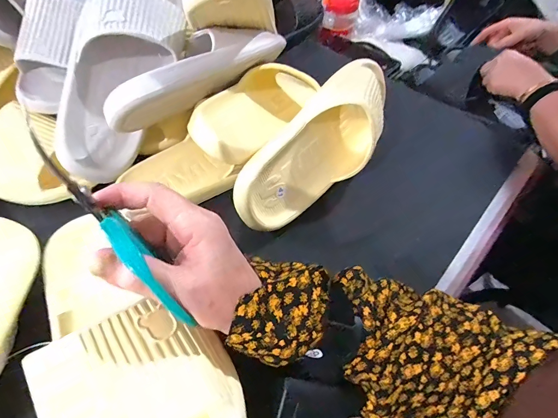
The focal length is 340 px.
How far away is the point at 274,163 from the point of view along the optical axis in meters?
0.358

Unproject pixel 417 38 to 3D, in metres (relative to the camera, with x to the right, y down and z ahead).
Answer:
(0.358, -0.439, 0.884)

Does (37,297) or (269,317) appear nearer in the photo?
(269,317)

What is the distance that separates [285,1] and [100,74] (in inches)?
15.18

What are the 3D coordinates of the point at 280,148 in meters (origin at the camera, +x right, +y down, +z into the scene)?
(0.001, -0.063, 0.356)

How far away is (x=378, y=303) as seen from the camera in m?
0.270

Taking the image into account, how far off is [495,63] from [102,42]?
674mm

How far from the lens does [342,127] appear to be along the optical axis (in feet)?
1.422

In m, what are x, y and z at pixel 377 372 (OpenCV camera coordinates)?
(0.070, 0.116, 0.243)

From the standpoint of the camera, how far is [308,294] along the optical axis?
23.3cm

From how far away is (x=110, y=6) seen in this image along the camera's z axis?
0.368m

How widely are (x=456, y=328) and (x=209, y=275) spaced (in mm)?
196

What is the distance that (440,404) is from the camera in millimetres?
260

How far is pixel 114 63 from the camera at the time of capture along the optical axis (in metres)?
0.389

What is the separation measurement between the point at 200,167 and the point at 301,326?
0.835 feet

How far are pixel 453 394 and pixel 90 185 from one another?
400mm

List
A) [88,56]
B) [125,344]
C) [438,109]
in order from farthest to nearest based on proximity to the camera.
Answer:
[438,109]
[88,56]
[125,344]

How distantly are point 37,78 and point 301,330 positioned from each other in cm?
42.7

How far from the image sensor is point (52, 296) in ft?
0.860

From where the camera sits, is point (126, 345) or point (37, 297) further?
point (37, 297)

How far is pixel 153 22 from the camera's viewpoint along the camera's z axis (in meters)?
0.379

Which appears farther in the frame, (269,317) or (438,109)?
(438,109)

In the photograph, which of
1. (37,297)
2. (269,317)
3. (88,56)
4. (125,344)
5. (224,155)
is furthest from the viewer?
(88,56)
